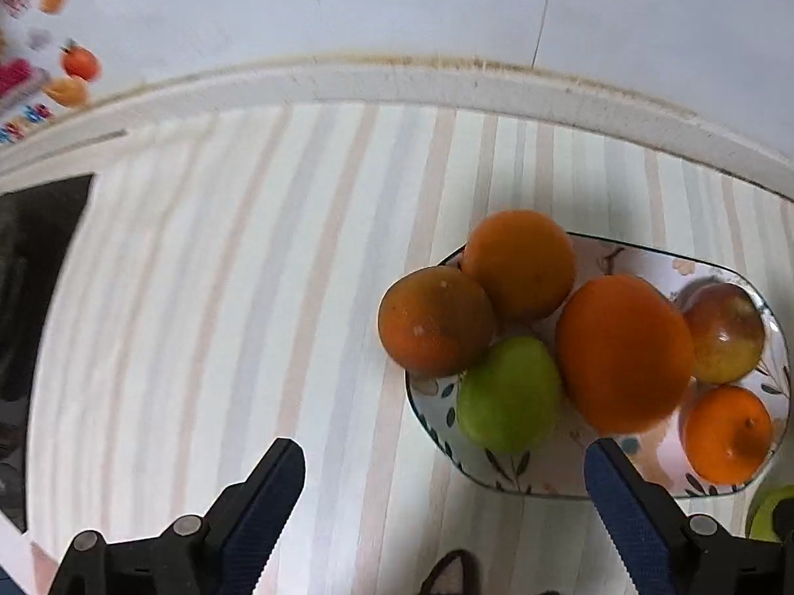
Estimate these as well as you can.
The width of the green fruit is 6 cm.
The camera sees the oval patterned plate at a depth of 23 cm.
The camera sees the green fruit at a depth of 18 cm.
